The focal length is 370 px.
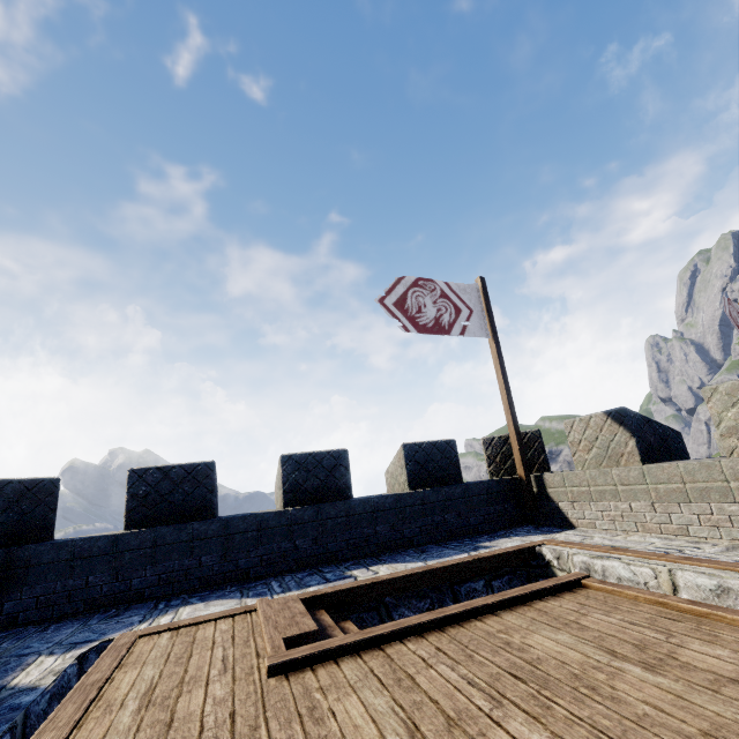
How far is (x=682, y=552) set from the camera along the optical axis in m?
4.59

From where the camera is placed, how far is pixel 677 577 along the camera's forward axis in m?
4.03

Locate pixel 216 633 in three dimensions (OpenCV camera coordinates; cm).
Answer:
(-159, 275, 385)

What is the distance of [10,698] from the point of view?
2.97 m

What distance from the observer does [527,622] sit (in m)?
3.15

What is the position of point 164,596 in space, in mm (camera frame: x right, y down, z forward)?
(-3103, 3435, 5594)

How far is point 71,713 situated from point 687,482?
711 centimetres

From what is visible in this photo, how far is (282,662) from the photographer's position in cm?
281

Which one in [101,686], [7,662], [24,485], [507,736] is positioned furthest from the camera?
[24,485]

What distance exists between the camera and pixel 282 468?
6.98 metres

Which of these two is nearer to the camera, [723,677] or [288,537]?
[723,677]

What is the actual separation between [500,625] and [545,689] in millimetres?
1015

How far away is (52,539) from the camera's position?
589cm

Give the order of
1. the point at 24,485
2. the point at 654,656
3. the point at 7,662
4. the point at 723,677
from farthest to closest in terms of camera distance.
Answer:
the point at 24,485 → the point at 7,662 → the point at 654,656 → the point at 723,677

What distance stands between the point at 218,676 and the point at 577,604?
3.15 m

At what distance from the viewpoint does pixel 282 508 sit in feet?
22.3

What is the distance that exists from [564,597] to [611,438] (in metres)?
3.89

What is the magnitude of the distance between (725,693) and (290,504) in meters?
5.95

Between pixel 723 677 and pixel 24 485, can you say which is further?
pixel 24 485

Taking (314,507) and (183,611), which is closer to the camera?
(183,611)

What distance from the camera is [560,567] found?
5469 millimetres

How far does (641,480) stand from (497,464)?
3.29 meters

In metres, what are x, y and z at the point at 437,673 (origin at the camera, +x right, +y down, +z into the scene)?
(0.46, 2.08, 2.53)
